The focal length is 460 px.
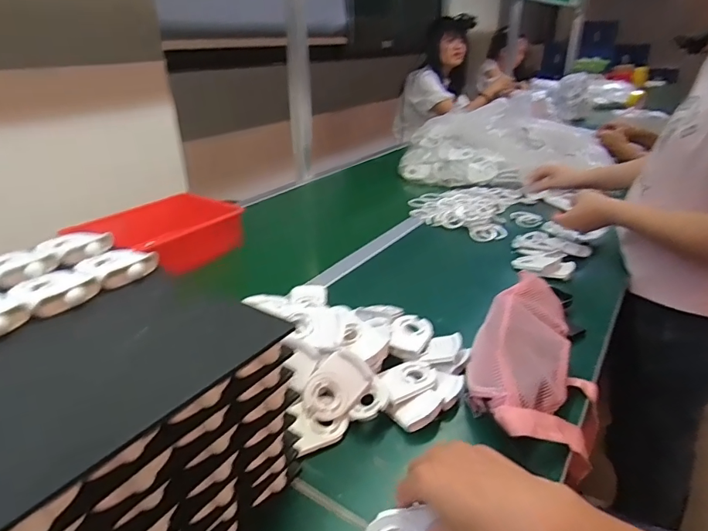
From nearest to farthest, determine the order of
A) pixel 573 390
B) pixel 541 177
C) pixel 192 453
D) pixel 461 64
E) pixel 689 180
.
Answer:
pixel 192 453 < pixel 573 390 < pixel 689 180 < pixel 541 177 < pixel 461 64

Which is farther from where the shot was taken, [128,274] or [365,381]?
[365,381]

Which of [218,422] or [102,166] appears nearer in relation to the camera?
[218,422]

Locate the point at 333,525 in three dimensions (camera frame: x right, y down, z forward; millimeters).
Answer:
(-19, 243, 426)

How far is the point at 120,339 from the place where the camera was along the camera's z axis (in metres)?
0.38

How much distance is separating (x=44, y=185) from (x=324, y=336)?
1.08 metres

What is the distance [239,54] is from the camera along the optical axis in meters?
1.30

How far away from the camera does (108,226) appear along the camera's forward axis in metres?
0.90

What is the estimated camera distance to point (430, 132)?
1.51 m

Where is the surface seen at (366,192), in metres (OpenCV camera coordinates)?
(0.040, -0.229, 1.429)

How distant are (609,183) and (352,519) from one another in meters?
0.98

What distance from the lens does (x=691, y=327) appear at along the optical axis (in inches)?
29.84

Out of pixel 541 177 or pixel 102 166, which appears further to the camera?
pixel 102 166

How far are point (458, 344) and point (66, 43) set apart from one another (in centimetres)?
125.5

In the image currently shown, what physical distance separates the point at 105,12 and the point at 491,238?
44.55 inches

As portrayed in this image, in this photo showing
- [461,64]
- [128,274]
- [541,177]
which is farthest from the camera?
[461,64]

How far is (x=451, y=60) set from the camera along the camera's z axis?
6.790 feet

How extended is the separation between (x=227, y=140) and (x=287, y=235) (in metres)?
0.35

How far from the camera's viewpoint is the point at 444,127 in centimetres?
148.3

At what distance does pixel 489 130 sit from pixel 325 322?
96.2 cm

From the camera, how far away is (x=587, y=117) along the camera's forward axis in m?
2.16

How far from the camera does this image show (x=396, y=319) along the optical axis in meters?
0.67

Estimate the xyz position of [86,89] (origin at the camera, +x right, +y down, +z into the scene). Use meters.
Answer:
(-0.730, -0.479, 1.241)
